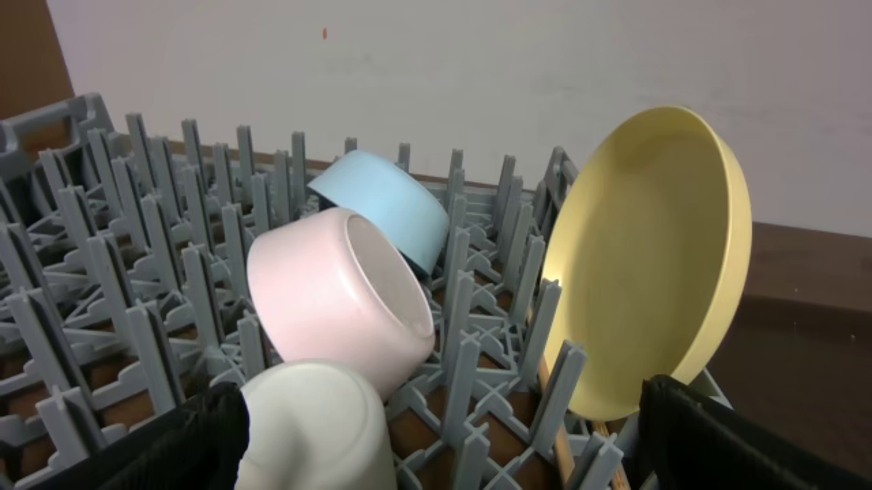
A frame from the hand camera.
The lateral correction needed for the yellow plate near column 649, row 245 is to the right.
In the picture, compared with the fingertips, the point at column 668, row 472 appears lower.
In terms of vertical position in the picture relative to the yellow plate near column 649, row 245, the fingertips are further down.
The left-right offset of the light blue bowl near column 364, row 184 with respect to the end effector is 0.05 meters left.
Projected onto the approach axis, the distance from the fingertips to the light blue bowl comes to 0.22 meters.
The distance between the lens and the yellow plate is 0.27 meters.
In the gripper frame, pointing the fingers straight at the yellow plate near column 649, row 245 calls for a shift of 0.13 meters right and 0.05 meters down.
